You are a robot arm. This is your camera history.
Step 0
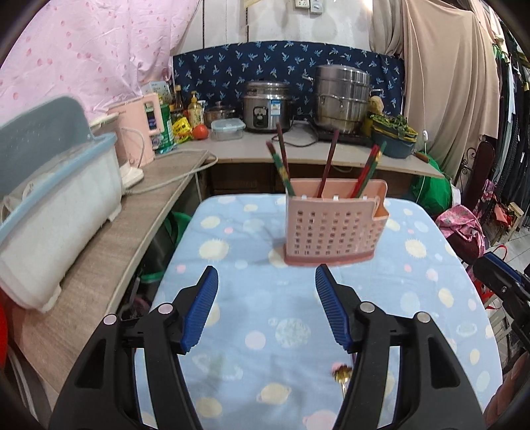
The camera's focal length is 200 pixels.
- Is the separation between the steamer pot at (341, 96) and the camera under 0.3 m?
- Nope.
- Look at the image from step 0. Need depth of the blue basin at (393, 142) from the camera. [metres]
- Approximately 0.716 m.
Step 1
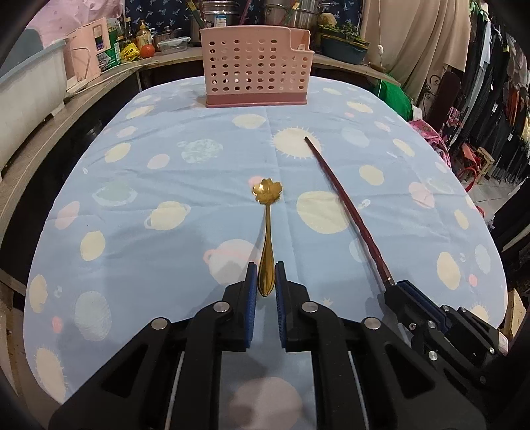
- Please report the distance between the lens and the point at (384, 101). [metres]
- Approximately 0.814 m.
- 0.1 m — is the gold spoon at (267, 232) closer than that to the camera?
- Nope.
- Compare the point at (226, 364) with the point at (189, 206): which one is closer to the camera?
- The point at (226, 364).
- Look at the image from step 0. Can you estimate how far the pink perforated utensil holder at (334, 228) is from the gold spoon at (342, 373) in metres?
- Approximately 0.226 m.
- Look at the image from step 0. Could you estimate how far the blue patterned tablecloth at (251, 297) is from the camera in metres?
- Approximately 0.315 m.
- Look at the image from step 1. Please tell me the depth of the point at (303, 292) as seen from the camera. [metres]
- Approximately 0.093 m.
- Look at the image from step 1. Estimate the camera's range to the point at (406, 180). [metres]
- Approximately 0.224 m.
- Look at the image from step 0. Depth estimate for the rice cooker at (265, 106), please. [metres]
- Approximately 0.844 m.
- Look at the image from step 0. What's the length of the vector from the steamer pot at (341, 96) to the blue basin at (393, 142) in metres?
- Approximately 0.303 m.
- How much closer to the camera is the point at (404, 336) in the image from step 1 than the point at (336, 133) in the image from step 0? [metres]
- 0.187 m.
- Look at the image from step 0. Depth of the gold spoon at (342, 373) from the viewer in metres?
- Approximately 0.196 m.
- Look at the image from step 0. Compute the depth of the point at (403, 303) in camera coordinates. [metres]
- Approximately 0.275 m.
